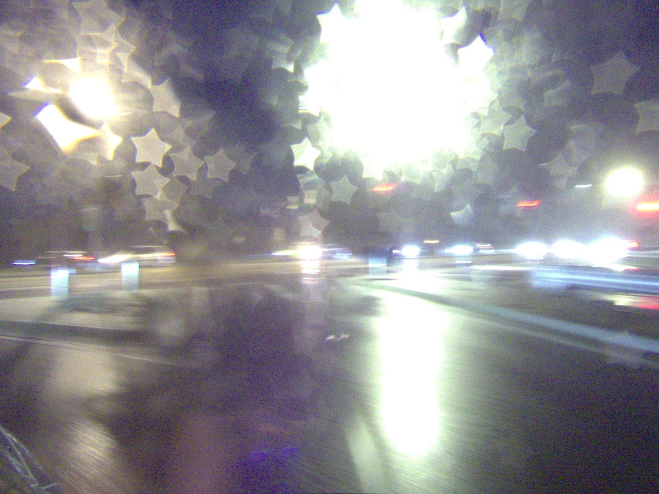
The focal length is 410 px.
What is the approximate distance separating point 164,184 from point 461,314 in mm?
48162

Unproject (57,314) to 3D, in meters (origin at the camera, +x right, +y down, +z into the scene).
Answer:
(-5.60, 1.36, 8.67)

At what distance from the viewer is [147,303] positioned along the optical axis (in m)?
10.1

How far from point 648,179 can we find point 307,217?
42.2 meters

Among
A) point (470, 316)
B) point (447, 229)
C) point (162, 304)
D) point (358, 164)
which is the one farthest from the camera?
point (447, 229)

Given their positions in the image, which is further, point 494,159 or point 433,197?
point 433,197

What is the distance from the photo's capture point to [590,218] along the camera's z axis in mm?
17787

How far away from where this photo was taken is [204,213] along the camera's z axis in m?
52.5

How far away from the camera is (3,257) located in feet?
125

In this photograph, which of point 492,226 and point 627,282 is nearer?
point 627,282

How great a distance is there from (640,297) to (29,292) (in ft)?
58.0

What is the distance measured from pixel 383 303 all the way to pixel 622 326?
5117 millimetres

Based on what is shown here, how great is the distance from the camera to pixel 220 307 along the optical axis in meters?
10.1

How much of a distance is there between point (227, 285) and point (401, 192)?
24.6ft

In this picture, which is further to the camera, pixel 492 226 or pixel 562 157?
pixel 492 226

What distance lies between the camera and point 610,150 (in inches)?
923

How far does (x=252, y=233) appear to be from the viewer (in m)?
51.7

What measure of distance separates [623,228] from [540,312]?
3419cm

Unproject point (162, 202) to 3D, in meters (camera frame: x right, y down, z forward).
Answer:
(-20.10, -5.24, 50.12)

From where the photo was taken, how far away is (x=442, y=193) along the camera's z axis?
68.9 meters

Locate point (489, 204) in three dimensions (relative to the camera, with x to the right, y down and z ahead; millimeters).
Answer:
(8600, -2189, 21739)

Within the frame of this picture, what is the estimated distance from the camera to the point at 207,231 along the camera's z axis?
52.9 m

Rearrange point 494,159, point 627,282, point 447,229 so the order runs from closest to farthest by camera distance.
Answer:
point 627,282
point 494,159
point 447,229
